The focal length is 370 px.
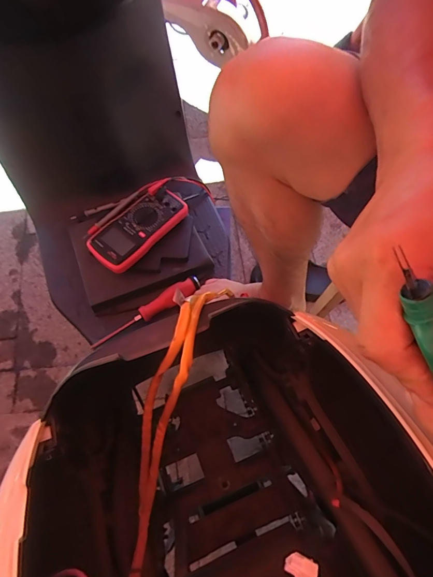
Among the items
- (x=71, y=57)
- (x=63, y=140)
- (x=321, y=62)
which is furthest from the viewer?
(x=63, y=140)

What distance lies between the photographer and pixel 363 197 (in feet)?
1.085

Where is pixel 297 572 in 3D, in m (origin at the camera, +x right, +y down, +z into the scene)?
(0.059, 0.207, 0.267)

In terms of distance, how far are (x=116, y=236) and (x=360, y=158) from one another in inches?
17.05

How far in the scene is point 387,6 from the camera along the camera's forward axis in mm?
262

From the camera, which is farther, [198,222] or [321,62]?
[198,222]

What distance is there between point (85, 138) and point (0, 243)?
1.546 feet

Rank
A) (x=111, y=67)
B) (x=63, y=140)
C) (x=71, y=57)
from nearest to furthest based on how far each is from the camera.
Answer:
(x=71, y=57) → (x=111, y=67) → (x=63, y=140)

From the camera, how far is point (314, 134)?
29.6 cm

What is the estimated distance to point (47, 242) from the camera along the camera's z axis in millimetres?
717

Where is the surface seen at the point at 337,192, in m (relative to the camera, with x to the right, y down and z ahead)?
(0.112, -0.089, 0.337)

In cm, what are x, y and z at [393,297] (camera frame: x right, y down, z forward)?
(7.3, 0.4, 15.1)

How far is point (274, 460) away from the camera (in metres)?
0.570

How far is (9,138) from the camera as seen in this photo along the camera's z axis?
669 mm

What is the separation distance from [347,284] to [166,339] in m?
0.220

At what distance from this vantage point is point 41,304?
3.052 feet

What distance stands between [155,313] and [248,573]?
388 millimetres

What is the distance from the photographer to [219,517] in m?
0.565

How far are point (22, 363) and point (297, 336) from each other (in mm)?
799

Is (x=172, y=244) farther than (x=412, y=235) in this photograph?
Yes

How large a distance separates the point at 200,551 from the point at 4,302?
74.2 centimetres

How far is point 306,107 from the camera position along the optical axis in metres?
0.284

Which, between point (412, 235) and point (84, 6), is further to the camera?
point (84, 6)
